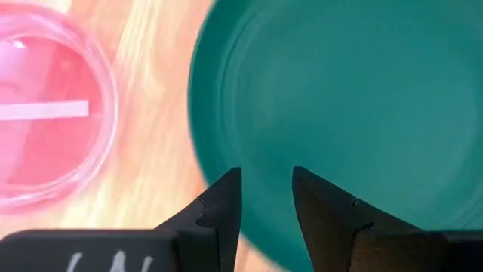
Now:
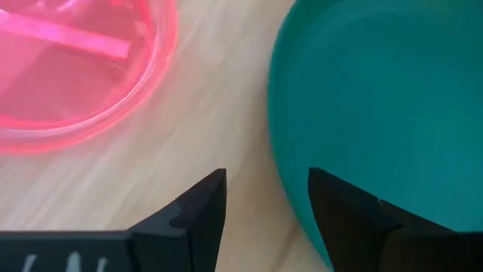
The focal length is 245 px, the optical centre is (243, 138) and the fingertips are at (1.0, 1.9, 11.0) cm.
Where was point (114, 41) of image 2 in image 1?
[75, 103]
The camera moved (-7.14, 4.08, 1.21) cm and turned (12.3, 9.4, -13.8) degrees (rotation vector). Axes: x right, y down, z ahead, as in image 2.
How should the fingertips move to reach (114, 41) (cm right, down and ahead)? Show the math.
In image 1: (75, 103)
Lens distortion: small
Without the rotation = (75, 103) rotated by (-12.3, -9.4, 13.8) degrees = (23, 106)
Parallax in x = 23 - 114 = -91 px
Pixels from centre = 23 - 243 = -220 px
Depth = (focal length × move right - pixels from centre × move ahead) / parallax = (245 × (-7.14) - (-220) × 1.21) / (-91) = (-1749.3 - (-266.2)) / (-91) = -1483.1 / (-91) = 16.3 cm
Right of the camera = (x - centre x) × depth / focal length = (114 - 243) × 16.3 / 245 = -8.6 cm
Down from the camera = (y - centre y) × depth / focal length = (41 - 138) × 16.3 / 245 = -6.5 cm
From the fingertips = (right, down, depth) - fingertips = (-8.6, -6.5, 16.3) - (1.0, 1.9, 11.0) = (-9.6, -8.4, 5.3) cm
Between the fingers? no
